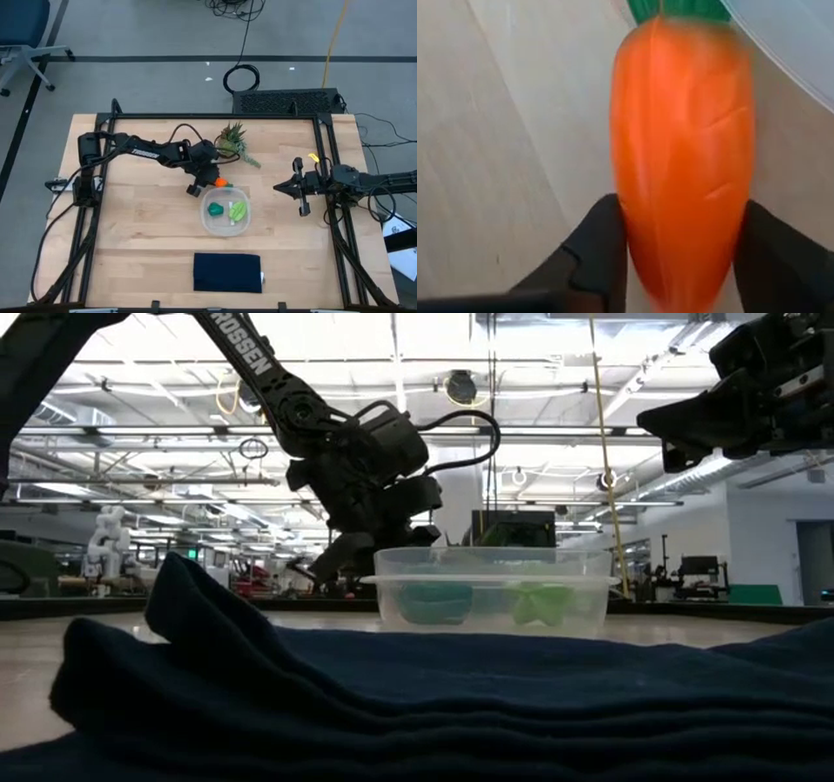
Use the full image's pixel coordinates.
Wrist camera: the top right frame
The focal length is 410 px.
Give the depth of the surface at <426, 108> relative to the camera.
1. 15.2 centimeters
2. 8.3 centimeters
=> 1.
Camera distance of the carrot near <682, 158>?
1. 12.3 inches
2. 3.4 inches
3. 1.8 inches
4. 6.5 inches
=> 2.
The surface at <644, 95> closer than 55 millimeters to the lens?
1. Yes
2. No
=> 2.
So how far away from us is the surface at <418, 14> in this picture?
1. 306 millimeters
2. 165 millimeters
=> 2.
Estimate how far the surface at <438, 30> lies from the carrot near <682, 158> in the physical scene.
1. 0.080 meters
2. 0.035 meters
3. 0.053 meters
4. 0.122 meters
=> 4.
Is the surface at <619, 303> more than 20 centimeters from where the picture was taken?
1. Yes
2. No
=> 2.
